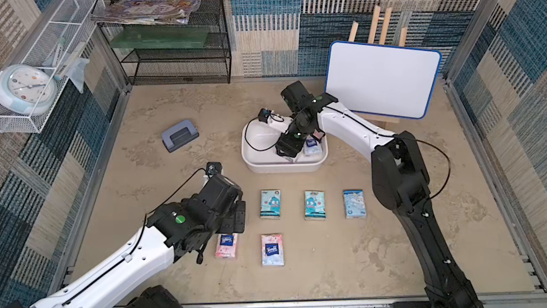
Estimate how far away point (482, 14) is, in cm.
104.1
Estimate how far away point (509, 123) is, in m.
0.97
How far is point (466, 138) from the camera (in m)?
1.08
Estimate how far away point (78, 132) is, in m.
0.99
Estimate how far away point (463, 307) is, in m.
0.66
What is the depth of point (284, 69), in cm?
124.9
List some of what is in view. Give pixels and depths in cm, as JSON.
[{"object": "blue striped tissue pack", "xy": [354, 204], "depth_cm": 90.4}, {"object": "black wire mesh shelf", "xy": [169, 33], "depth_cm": 108.5}, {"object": "colourful magazine on shelf", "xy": [160, 11], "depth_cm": 87.2}, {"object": "white round clock", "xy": [28, 89], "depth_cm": 68.4}, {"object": "blue framed whiteboard", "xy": [397, 80], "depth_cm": 94.9}, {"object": "green board on shelf", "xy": [126, 36], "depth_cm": 103.1}]
